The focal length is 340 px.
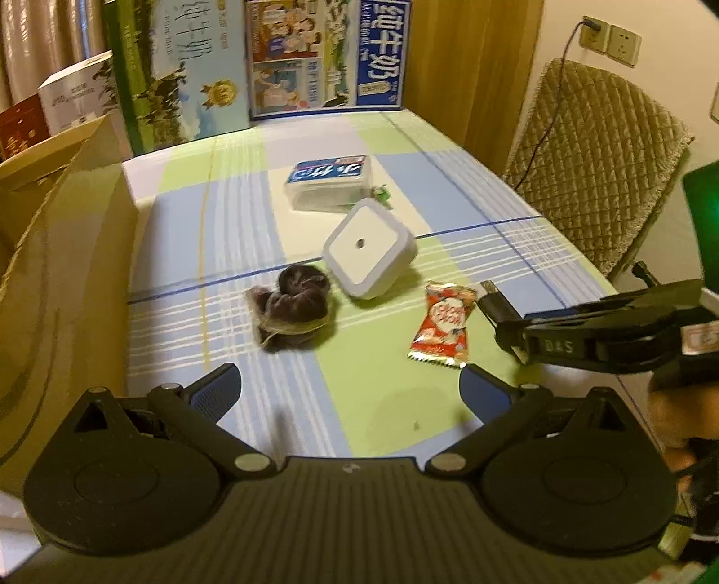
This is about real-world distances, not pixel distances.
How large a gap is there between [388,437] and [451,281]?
14.8 centimetres

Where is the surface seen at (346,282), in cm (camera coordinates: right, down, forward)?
(-0.4, -0.2, 25.3)

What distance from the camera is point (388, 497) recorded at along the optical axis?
5.1cm

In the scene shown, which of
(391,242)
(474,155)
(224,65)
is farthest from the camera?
(474,155)

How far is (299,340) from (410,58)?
2.186 ft

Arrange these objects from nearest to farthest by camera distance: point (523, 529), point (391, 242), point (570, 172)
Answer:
1. point (523, 529)
2. point (391, 242)
3. point (570, 172)

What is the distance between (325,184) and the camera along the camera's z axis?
31.5 cm

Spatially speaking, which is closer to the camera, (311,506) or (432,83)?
(311,506)

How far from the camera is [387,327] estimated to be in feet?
0.809

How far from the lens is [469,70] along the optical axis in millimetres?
660

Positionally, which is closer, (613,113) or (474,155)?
(613,113)

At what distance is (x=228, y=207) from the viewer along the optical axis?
1.121 feet

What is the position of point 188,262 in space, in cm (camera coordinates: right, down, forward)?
(-14.9, -2.1, 28.3)

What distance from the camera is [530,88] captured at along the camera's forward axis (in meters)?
0.728

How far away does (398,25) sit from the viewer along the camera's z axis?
449mm

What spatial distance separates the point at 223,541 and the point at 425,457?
168 millimetres

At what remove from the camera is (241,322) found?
0.795 ft

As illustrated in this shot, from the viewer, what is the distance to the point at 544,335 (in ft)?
0.497

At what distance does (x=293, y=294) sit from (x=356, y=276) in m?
0.049

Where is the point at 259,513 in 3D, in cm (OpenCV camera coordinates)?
(-1.6, 3.9, 4.6)

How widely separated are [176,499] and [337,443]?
0.500 ft

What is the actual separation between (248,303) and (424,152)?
0.358m

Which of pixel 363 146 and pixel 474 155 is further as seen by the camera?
pixel 474 155
